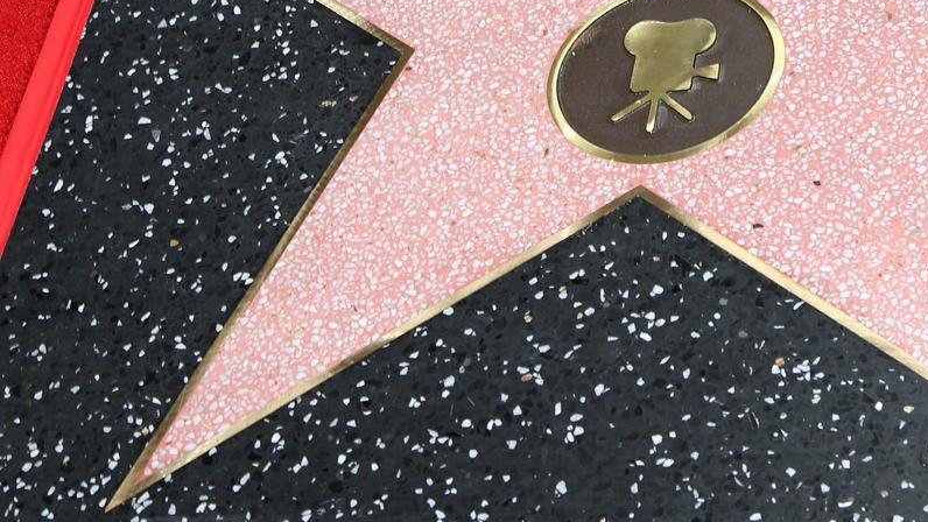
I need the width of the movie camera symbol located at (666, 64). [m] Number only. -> 0.059
